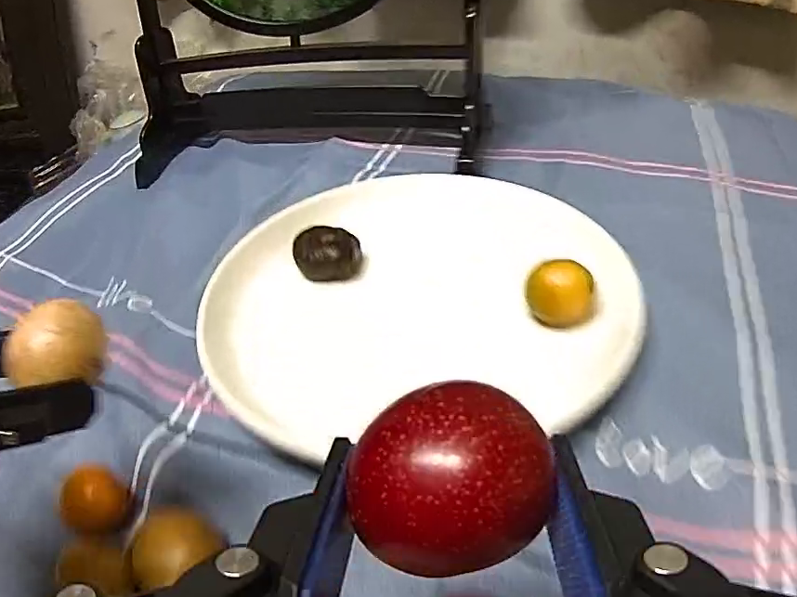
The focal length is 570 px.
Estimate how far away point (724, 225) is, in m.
0.394
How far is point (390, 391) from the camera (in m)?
0.301
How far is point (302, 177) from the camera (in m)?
0.493
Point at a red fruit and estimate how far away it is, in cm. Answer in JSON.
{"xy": [453, 471], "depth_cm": 9.3}
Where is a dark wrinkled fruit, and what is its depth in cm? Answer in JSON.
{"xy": [324, 253], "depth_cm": 36.1}
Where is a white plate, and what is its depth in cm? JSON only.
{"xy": [304, 361], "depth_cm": 31.9}
